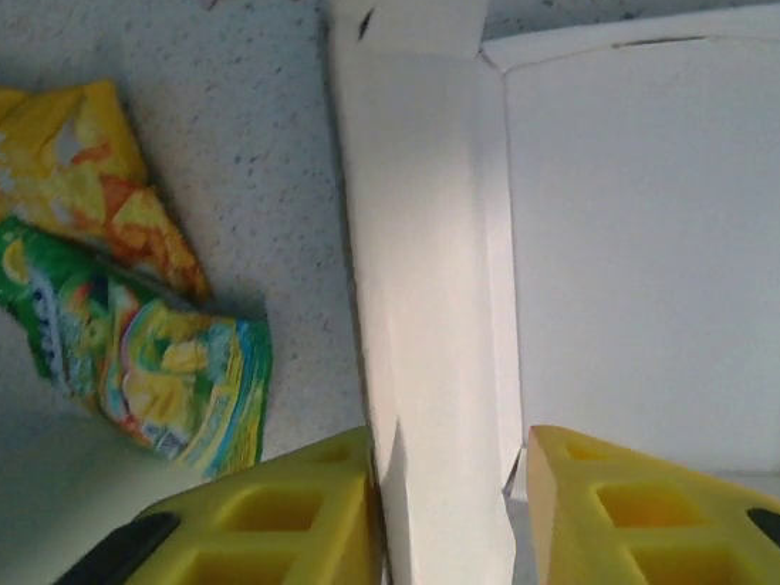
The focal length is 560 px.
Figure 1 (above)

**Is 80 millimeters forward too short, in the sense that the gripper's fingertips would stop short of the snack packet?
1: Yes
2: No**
1: Yes

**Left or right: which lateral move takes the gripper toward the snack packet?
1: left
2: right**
1: left

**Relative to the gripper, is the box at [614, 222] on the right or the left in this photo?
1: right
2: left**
1: right

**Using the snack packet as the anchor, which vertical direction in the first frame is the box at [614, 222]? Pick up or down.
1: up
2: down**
1: up

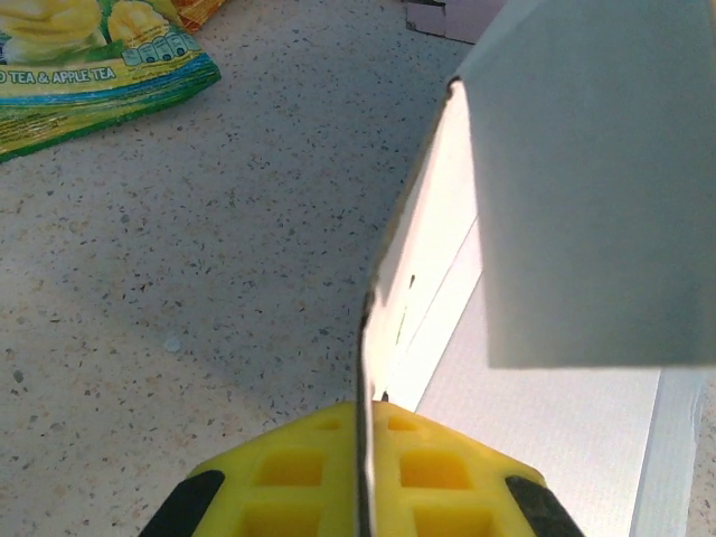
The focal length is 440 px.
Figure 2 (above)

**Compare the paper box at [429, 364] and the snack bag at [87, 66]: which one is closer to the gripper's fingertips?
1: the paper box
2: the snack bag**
1: the paper box

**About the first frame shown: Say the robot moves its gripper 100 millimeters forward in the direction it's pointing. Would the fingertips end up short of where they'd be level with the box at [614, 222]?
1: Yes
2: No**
1: Yes

